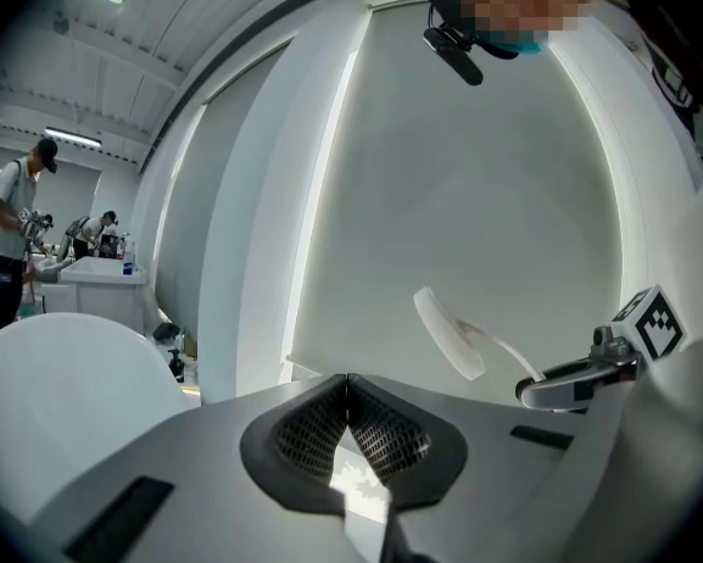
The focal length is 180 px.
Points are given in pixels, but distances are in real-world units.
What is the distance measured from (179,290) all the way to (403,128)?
145.6 centimetres

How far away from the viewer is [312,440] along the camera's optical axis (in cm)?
7.1

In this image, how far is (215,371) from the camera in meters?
0.387

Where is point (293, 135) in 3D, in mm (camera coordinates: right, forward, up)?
(-144, 379, 366)

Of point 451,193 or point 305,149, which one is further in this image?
point 305,149

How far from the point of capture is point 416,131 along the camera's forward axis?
384 millimetres

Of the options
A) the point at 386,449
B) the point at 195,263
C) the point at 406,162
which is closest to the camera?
the point at 386,449

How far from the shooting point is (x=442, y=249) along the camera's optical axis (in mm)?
356

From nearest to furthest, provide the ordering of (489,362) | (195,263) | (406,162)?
1. (489,362)
2. (406,162)
3. (195,263)

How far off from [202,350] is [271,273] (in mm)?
316

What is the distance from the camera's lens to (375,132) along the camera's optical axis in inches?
16.82

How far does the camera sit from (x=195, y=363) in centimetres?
67.8

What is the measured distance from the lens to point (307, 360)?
0.471m

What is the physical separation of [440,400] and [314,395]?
0.058 meters

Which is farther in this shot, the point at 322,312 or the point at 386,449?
the point at 322,312

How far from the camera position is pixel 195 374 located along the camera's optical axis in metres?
0.657

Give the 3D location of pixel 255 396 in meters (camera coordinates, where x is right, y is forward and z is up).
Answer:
(-0.045, 0.071, -0.054)

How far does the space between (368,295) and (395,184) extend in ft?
0.884

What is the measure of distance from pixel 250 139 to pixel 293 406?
23.60 inches

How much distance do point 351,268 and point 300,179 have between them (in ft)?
0.894

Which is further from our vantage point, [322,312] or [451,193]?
[322,312]

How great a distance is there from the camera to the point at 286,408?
65mm

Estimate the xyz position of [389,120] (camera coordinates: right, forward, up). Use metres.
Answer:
(0.107, 0.413, 0.450)
